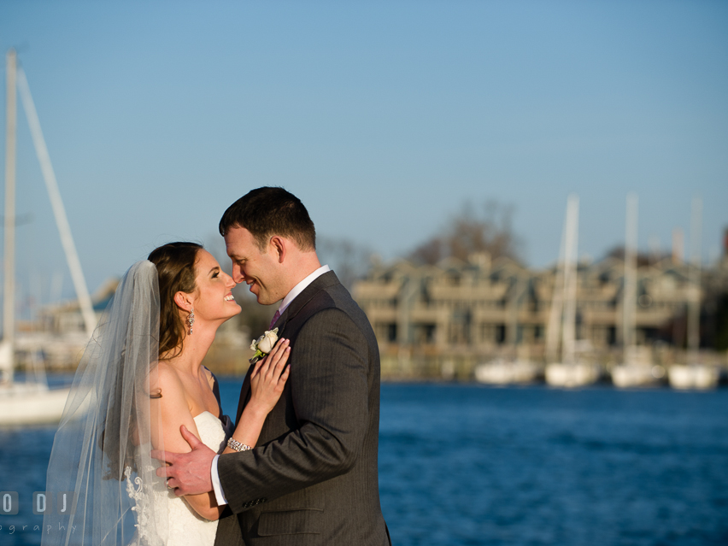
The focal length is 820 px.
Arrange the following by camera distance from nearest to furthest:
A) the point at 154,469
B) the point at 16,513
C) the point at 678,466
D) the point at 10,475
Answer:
the point at 154,469
the point at 16,513
the point at 10,475
the point at 678,466

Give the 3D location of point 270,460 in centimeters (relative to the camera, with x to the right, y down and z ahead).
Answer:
(-32, 64, 282)

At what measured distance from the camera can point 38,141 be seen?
101ft

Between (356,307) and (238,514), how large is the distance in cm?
95

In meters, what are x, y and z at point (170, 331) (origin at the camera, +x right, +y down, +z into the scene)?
(-0.84, 0.25, 3.58)

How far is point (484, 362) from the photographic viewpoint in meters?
65.6

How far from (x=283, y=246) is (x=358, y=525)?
3.51ft

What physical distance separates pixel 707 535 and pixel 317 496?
17.8 metres

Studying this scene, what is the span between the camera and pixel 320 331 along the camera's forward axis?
2.94 metres

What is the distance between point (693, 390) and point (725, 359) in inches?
286

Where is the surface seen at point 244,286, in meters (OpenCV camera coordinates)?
(-9.72, 1.12, 67.08)

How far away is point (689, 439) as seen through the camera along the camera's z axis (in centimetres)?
3536

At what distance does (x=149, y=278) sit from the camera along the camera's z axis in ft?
11.3

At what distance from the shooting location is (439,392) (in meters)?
56.9

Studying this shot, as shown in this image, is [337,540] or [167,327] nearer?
[337,540]

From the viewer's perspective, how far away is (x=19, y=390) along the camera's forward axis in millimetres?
26220

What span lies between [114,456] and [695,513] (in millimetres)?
20178

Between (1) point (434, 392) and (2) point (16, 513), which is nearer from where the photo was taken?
(2) point (16, 513)

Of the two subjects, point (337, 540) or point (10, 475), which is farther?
point (10, 475)

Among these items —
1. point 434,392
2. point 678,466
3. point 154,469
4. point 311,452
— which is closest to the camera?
point 311,452

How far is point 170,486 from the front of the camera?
10.5 ft

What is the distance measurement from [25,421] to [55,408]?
102 cm

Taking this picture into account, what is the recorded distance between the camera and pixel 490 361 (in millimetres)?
65197
